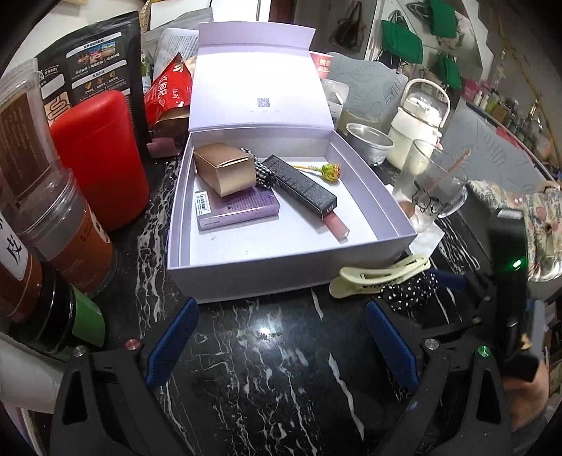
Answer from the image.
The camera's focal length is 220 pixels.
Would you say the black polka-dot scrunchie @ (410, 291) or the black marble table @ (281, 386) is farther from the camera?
the black polka-dot scrunchie
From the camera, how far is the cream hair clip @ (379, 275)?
around 19.2 cm
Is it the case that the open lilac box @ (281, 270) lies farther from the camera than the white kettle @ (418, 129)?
no
